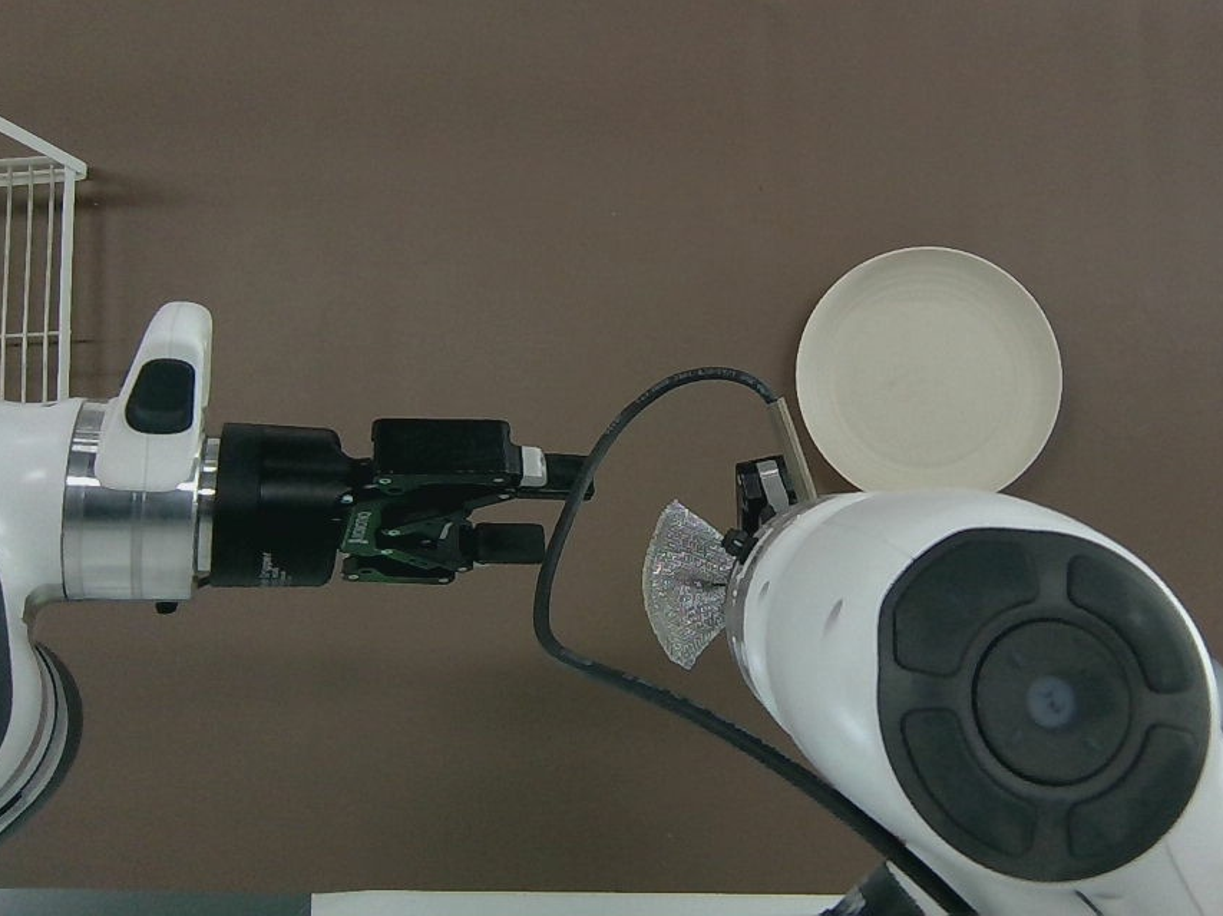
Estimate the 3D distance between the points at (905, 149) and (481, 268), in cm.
39.6
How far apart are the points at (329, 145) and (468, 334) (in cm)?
21.3
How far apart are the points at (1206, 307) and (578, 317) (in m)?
0.557
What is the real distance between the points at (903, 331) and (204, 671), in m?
0.659
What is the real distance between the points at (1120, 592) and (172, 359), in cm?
36.8
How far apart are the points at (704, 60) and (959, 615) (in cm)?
77.9
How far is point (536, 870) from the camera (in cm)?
81.2
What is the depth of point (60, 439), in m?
0.394
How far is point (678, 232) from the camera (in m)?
0.877
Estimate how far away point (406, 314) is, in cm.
87.4
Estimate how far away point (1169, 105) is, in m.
0.886
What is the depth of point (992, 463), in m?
0.840
